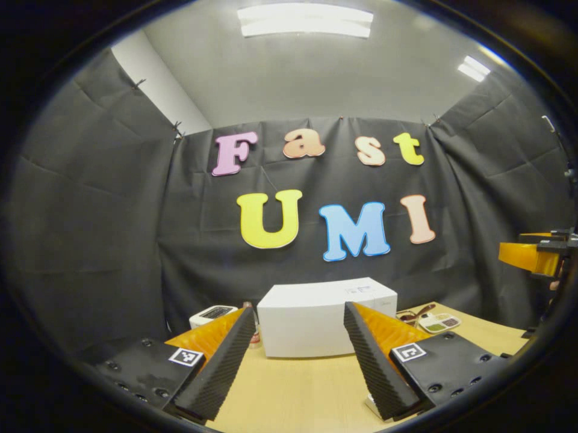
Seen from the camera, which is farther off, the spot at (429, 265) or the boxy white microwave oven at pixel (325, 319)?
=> The spot at (429, 265).
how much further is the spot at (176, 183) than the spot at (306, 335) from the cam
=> 56.6 centimeters.
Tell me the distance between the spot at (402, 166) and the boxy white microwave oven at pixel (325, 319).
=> 108.2 centimeters.
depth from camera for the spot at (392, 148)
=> 107.8 centimeters.
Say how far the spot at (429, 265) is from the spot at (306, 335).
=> 80.1 centimeters.
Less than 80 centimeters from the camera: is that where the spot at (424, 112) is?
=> No.
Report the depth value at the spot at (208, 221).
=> 99.8 centimeters.
